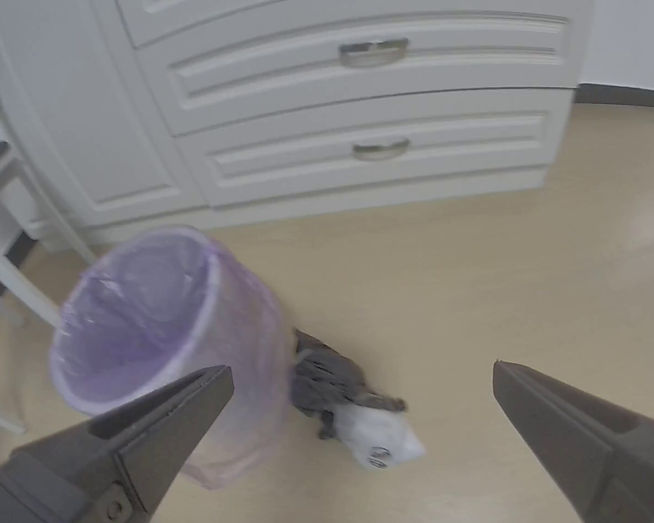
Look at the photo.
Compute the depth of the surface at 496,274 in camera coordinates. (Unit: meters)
Around 0.467 m
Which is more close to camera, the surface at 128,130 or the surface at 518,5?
The surface at 518,5
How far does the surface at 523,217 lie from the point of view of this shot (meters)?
Around 0.531 m
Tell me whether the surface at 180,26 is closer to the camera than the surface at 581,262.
Yep
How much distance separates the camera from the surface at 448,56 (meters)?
Around 0.359 m
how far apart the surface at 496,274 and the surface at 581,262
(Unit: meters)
Around 0.191 m
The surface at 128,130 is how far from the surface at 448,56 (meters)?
Around 0.619 m
